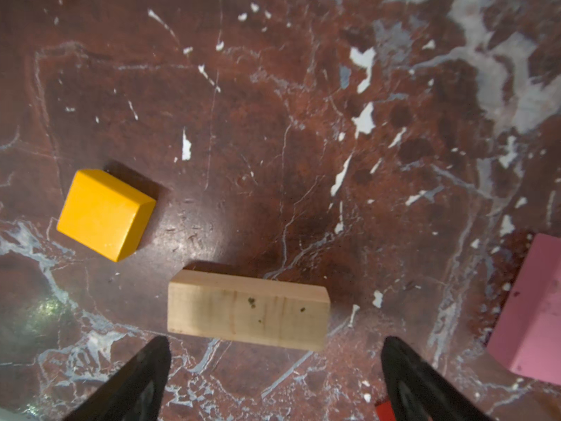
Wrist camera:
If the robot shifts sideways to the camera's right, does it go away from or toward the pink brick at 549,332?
Toward.
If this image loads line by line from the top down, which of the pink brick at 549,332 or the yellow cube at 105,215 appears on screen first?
The yellow cube.
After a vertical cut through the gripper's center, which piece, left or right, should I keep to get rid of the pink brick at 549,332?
Left.
